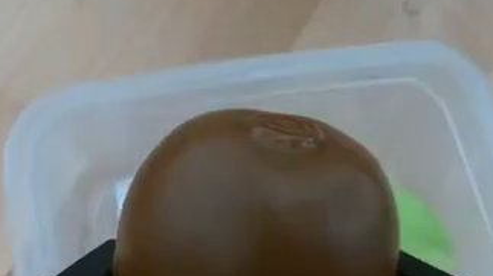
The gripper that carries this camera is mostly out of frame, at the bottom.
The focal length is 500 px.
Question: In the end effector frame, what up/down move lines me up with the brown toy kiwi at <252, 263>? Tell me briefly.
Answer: Roughly 1.8 cm up.

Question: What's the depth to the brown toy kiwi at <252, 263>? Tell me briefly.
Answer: Its depth is about 7.5 cm.

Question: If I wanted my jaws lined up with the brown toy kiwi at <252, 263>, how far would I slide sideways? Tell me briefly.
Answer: That's 0.4 cm left.

